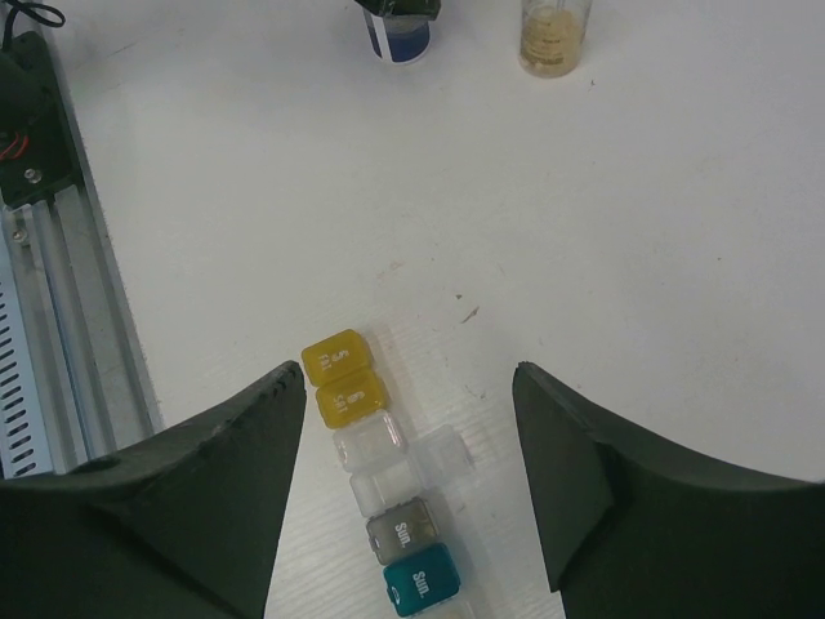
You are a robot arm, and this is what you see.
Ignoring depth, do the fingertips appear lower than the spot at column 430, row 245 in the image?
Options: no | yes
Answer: yes
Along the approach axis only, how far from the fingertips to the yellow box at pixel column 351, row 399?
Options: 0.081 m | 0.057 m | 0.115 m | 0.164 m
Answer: 0.081 m
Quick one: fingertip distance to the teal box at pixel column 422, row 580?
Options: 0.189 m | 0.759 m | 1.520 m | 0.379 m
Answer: 0.189 m
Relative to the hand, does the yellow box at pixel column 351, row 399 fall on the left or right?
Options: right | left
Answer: left
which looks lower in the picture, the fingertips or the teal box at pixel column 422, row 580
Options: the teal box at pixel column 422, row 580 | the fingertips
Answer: the teal box at pixel column 422, row 580
